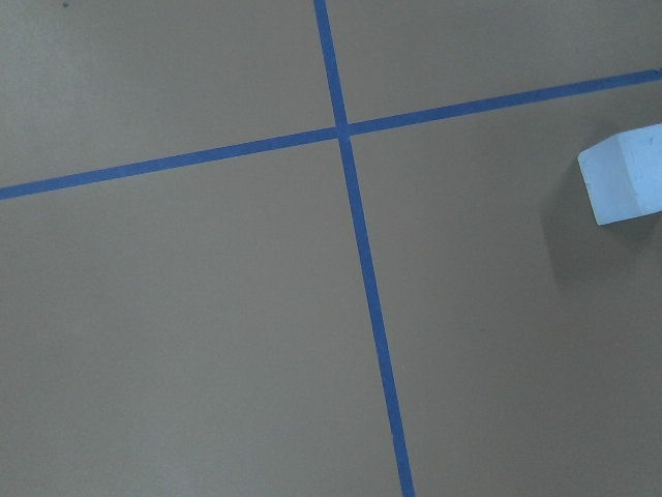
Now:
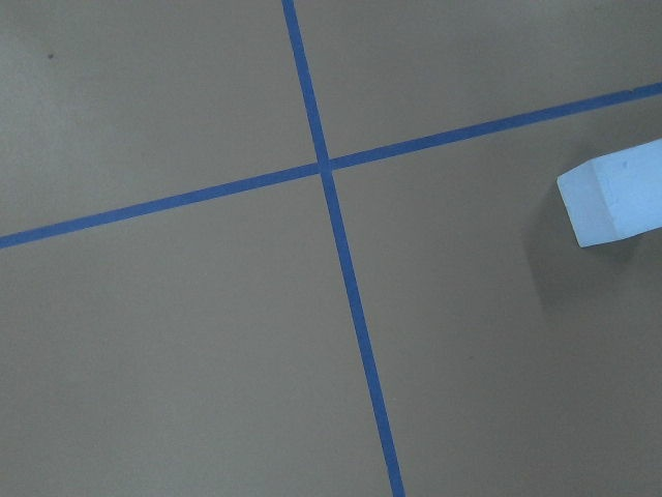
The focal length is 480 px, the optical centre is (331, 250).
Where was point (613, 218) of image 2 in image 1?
[637, 194]
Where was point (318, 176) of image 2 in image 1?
[335, 141]
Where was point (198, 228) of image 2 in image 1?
[210, 188]
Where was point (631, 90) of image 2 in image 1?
[658, 69]
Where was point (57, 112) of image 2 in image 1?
[70, 62]
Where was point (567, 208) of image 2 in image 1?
[587, 186]
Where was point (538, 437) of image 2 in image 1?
[545, 414]
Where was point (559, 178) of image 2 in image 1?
[580, 154]
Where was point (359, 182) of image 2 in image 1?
[377, 149]
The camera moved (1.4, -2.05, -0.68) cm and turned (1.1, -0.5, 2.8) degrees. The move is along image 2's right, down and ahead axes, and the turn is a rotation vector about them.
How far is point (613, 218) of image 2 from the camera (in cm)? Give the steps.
Match in image 1: (637, 194)
Lens distortion: small
Corrected for the turn = (637, 194) rotated by (-1.1, 0.5, -2.8) degrees = (639, 188)
Disparity in y = 188 - 218 = -30 px
Pixels from centre = 188 - 250 = -62 px
Depth = (focal length × move down - pixels from centre × move ahead) / disparity = (480 × (-2.05) - (-62) × (-0.68)) / (-30) = (-984 - 42.16) / (-30) = -1026.16 / (-30) = 34.2 cm
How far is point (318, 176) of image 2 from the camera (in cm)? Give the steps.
Match in image 1: (335, 141)
Lens distortion: small
Corrected for the turn = (335, 141) rotated by (-1.1, 0.5, -2.8) degrees = (334, 150)
Disparity in y = 150 - 176 = -26 px
Pixels from centre = 150 - 250 = -100 px
Depth = (focal length × move down - pixels from centre × move ahead) / disparity = (480 × (-2.05) - (-100) × (-0.68)) / (-26) = (-984 - 68) / (-26) = -1052 / (-26) = 40.5 cm
